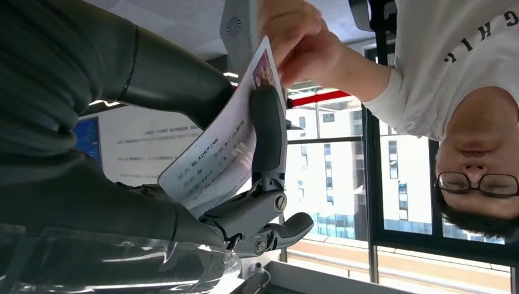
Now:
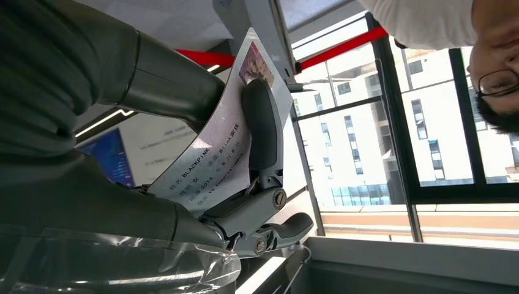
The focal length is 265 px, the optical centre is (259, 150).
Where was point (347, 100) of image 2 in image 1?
[330, 130]
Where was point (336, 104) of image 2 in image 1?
[318, 132]
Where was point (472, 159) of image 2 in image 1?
[434, 210]
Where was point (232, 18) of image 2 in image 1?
[236, 48]
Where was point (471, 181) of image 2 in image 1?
[430, 229]
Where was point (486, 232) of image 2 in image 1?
[436, 281]
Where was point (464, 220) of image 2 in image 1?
[419, 266]
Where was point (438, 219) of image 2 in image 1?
[396, 262]
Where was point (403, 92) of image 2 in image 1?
[382, 135]
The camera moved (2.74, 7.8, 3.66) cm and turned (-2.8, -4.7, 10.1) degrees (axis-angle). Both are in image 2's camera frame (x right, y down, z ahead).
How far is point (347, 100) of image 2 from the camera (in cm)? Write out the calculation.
Match in image 1: (330, 130)
Lens distortion: small
Corrected for the turn = (330, 130) rotated by (2.8, 4.7, -10.1) degrees = (348, 102)
Parallax in y = 102 - 100 = 2 px, too small to triangulate
Estimated depth ~ 367.0 cm
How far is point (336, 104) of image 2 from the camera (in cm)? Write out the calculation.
Match in image 1: (318, 132)
Lens distortion: small
Corrected for the turn = (318, 132) rotated by (2.8, 4.7, -10.1) degrees = (336, 106)
Parallax in y = 106 - 104 = 2 px, too small to triangulate
Estimated depth ~ 377.8 cm
